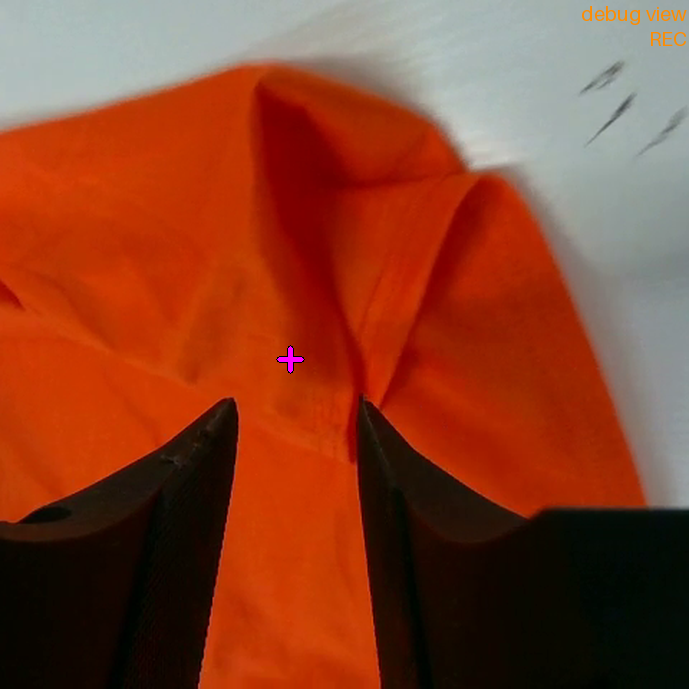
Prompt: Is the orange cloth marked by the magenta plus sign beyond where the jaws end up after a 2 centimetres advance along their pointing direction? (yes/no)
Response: yes

